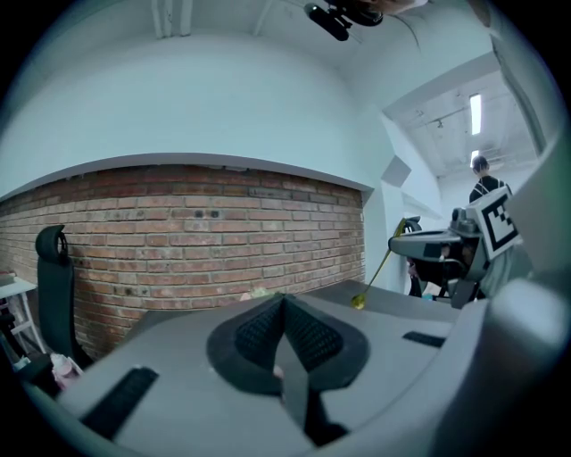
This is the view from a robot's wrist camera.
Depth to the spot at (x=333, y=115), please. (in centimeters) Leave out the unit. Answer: 78.1
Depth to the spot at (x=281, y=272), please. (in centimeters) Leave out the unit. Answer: 69.1
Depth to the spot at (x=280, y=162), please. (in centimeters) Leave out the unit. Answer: 57.9
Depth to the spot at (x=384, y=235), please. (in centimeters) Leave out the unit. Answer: 85.6
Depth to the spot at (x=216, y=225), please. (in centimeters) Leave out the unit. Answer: 57.8
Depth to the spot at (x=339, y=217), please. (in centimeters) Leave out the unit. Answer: 89.6
